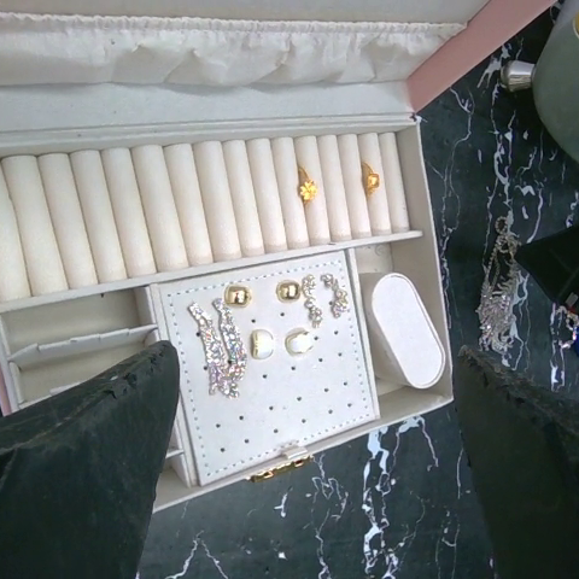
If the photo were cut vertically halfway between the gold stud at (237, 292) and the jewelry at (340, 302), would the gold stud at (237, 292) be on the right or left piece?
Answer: left
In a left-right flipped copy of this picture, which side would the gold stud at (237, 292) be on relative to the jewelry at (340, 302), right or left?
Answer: right
